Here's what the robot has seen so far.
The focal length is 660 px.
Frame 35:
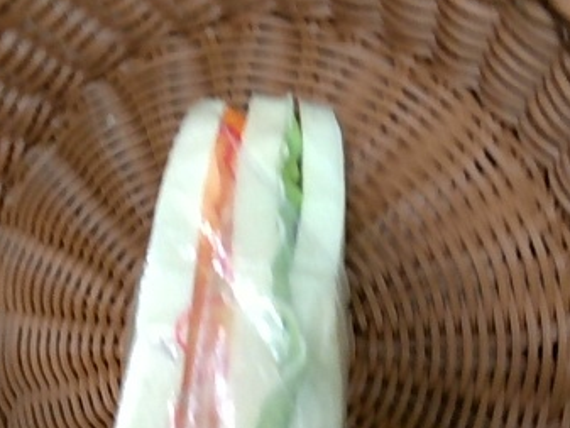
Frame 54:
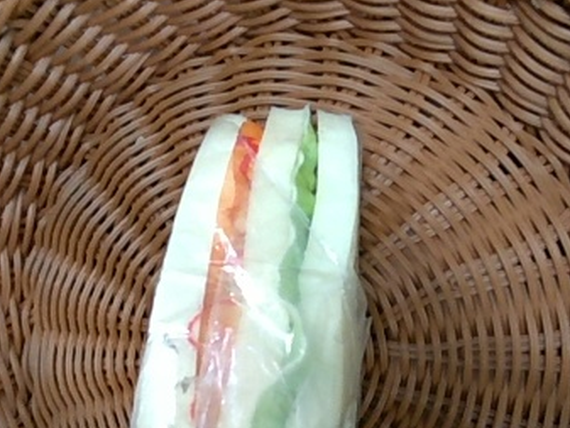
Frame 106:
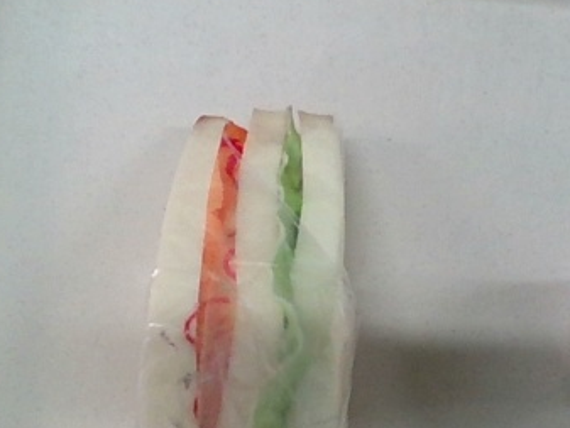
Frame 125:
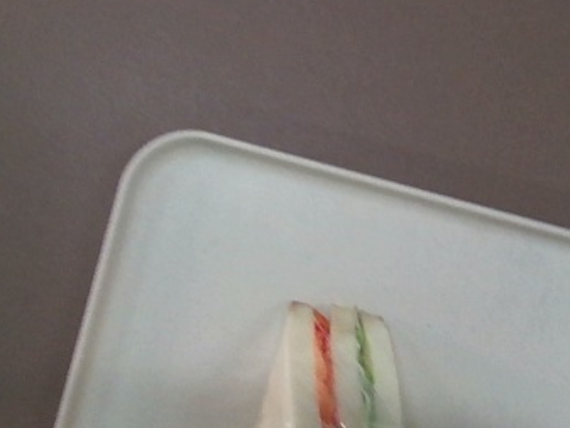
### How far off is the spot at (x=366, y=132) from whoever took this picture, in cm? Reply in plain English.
In this image, the depth of the spot at (x=366, y=132) is roughly 31.9 centimetres.

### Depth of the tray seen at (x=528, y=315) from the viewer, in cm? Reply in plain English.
The range from the camera to the tray seen at (x=528, y=315) is 30.9 centimetres.

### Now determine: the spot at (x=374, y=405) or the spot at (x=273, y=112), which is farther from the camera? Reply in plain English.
In this photo, of the spot at (x=374, y=405) and the spot at (x=273, y=112), the more distant one is the spot at (x=273, y=112).

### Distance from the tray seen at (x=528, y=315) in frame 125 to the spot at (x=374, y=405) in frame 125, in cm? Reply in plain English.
Going straight from the spot at (x=374, y=405) in frame 125 to the tray seen at (x=528, y=315) in frame 125 covers 9.6 centimetres.

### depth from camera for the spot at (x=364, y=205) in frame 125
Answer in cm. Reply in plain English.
In camera coordinates, the spot at (x=364, y=205) in frame 125 has a depth of 31.3 centimetres.

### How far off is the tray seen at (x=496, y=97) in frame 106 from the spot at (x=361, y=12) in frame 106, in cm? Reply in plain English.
The segment joining the spot at (x=361, y=12) in frame 106 and the tray seen at (x=496, y=97) in frame 106 has a length of 5.4 centimetres.

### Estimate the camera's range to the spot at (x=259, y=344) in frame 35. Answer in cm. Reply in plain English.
The spot at (x=259, y=344) in frame 35 appears at a camera distance of 14.7 centimetres.

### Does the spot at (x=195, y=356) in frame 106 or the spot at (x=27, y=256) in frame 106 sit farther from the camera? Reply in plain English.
Of the spot at (x=195, y=356) in frame 106 and the spot at (x=27, y=256) in frame 106, the more distant from the viewpoint is the spot at (x=27, y=256) in frame 106.

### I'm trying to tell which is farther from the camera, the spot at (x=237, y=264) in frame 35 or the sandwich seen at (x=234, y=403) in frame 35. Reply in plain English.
Out of the spot at (x=237, y=264) in frame 35 and the sandwich seen at (x=234, y=403) in frame 35, the one further from the camera is the spot at (x=237, y=264) in frame 35.

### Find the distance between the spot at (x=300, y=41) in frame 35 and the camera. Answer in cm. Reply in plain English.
The z-distance from the camera to the spot at (x=300, y=41) in frame 35 is 22.3 centimetres.

